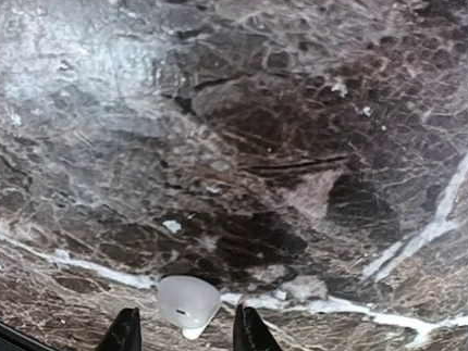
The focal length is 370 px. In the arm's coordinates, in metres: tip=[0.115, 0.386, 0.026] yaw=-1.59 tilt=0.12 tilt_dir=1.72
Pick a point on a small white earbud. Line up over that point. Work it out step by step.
Small white earbud: pixel (187, 300)
Where the gripper would land: (186, 325)
Gap right in the image ≈ 0.000 m
Gap up in the image ≈ 0.008 m
Image right, in the arm's axes = (cos(yaw), sin(yaw)) = (cos(-1.59), sin(-1.59)) = (-0.019, -1.000)
Image up, in the arm's axes = (-sin(yaw), cos(yaw)) = (1.000, -0.019)
Move = gap right × image right + gap up × image up = 0.000 × (-0.019, -1.000) + 0.008 × (1.000, -0.019) = (0.008, 0.000) m
Goal = tip + move = (0.115, 0.386) + (0.008, 0.000) = (0.123, 0.386) m
Length of the move = √(0.008² + 0.000²) = 0.008 m
Lined up to begin with (within 0.02 m)? 0.008 < 0.02, so yes
